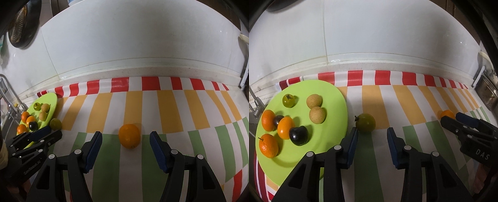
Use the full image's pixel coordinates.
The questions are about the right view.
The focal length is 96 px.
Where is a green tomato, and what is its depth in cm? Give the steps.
Position in the image: (365, 124)
Endpoints: (355, 122), (375, 122)
Size in the image = 375 − 355 = 20 px
Real size ≈ 2.7 cm
Depth = focal length × real size ÷ size in the image = 96 × 2.7 ÷ 20 = 13.0 cm
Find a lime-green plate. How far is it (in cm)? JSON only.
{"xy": [333, 93], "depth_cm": 16.1}
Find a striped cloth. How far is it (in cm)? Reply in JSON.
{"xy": [404, 99], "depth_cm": 19.0}
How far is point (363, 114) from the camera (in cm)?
13.0
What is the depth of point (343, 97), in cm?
15.1
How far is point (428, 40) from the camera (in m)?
0.181
